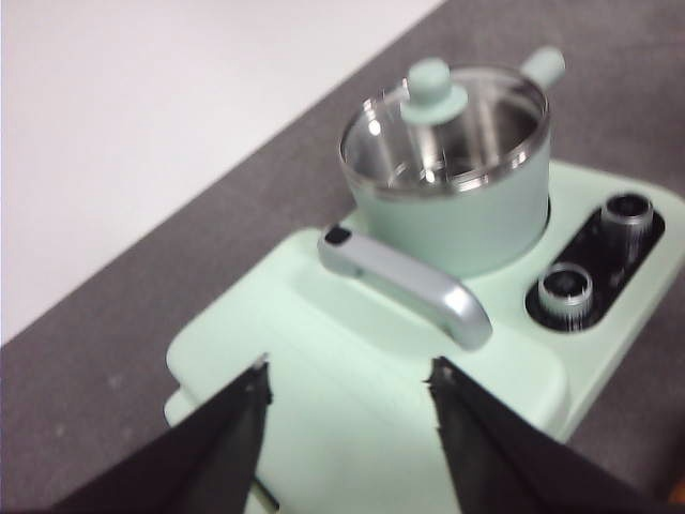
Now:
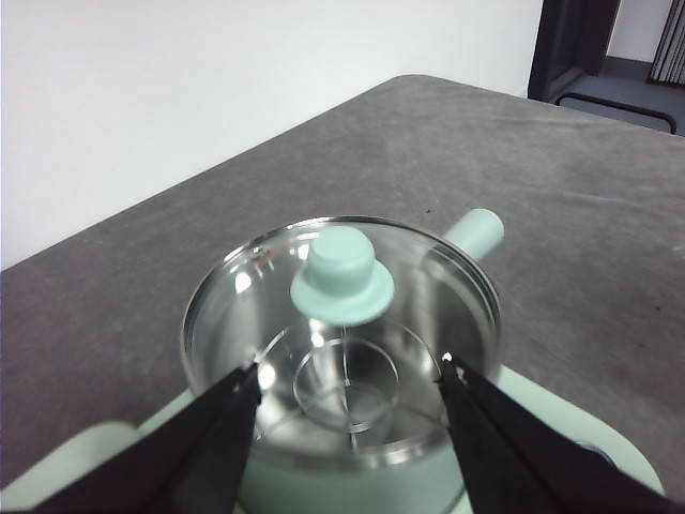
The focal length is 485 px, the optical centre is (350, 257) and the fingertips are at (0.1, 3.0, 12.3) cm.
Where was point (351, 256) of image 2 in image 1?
[435, 75]
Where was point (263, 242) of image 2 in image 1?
[382, 99]
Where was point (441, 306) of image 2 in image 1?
[503, 121]
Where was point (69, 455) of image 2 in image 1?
[288, 252]
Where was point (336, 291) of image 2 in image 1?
[429, 101]
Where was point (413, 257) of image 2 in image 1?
[483, 90]
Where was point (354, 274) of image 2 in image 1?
[439, 87]
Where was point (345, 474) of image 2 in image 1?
[447, 198]
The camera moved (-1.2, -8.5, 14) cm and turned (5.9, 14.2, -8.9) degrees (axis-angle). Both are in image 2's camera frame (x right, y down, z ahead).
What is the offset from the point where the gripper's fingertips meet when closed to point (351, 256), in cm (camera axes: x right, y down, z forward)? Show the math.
Match in image 1: (435, 75)
Lens distortion: small
Without the rotation = (435, 75) rotated by (-5.9, -14.2, 8.9) degrees = (336, 138)
Disparity in y = 138 - 256 = -118 px
Pixels from centre = 138 - 257 = -119 px
Depth = (focal length * move down - pixels from centre * move ahead) / disparity = (485 * (-8.5) - (-119) * 14) / (-118) = (-4122.5 - (-1666)) / (-118) = -2456.5 / (-118) = 20.8 cm
Right of the camera = (x - centre x) * depth / focal length = (351 - 350) * 20.8 / 485 = 0.0 cm
Down from the camera = (y - centre y) * depth / focal length = (256 - 257) * 20.8 / 485 = 0.0 cm
From the fingertips = (right, down, depth) - fingertips = (0.0, 0.0, 20.8) - (0.1, 3.0, 12.3) = (-0.1, -3.0, 8.5) cm
If I closed now, would that point be between the fingertips? no
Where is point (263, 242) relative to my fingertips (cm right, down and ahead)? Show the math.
Match in image 1: (382, 99)
Lens distortion: small
Without the rotation = (382, 99) rotated by (-5.9, -14.2, 8.9) degrees = (282, 149)
Disparity in y = 149 - 242 = -93 px
Pixels from centre = 149 - 257 = -108 px
Depth = (focal length * move down - pixels from centre * move ahead) / disparity = (485 * (-8.5) - (-108) * 14) / (-93) = (-4122.5 - (-1512)) / (-93) = -2610.5 / (-93) = 28.1 cm
Right of the camera = (x - centre x) * depth / focal length = (263 - 350) * 28.1 / 485 = -5.0 cm
Down from the camera = (y - centre y) * depth / focal length = (242 - 257) * 28.1 / 485 = -0.9 cm
From the fingertips = (right, down, depth) - fingertips = (-5.0, -0.9, 28.1) - (0.1, 3.0, 12.3) = (-5.1, -3.9, 15.8) cm
If I closed now, would that point be between the fingertips? no
